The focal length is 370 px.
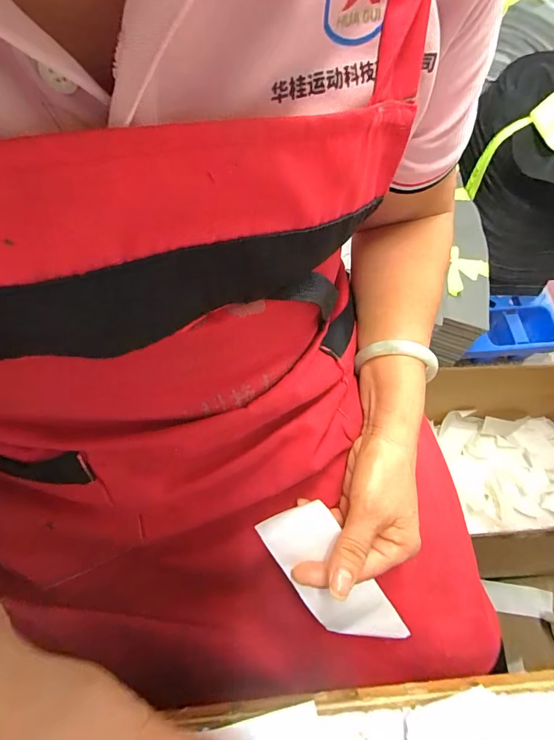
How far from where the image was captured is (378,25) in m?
0.16

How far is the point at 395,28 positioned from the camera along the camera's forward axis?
15.6 cm

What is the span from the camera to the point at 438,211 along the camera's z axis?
1.062 ft

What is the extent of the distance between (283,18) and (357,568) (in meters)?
0.28

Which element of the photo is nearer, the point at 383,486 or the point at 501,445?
the point at 383,486

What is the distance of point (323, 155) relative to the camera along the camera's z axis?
6.72 inches

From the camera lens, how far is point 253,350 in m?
0.25

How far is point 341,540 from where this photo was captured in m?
0.25

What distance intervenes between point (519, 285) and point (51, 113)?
1.22m

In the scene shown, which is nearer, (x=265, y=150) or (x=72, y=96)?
(x=72, y=96)

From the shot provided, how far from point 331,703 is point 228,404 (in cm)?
20.2

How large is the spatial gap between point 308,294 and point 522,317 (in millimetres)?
1134

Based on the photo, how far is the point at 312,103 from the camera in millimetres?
166

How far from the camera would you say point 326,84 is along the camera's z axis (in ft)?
0.54

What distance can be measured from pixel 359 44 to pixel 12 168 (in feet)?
0.49

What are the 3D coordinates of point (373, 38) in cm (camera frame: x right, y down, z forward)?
(4.2, -14.5, 16.3)

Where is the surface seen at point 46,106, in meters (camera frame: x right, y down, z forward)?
(-0.082, -0.093, 0.132)

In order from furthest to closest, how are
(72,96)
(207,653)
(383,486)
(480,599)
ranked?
(207,653) > (480,599) > (383,486) > (72,96)

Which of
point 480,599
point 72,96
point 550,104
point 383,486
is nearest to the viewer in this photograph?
point 72,96

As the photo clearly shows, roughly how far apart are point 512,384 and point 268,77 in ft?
3.04

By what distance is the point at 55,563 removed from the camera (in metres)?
0.29

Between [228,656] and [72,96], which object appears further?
[228,656]

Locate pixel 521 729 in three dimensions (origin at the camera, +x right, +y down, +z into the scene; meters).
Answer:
(0.146, 0.214, 0.224)
